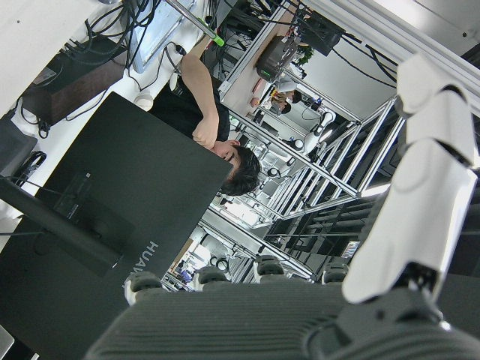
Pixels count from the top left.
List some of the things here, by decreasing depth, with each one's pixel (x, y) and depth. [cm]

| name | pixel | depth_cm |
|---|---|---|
| black cable | [37, 158] | 80.0 |
| black cable | [43, 127] | 74.7 |
| black computer monitor | [140, 187] | 70.2 |
| black cable | [9, 115] | 64.8 |

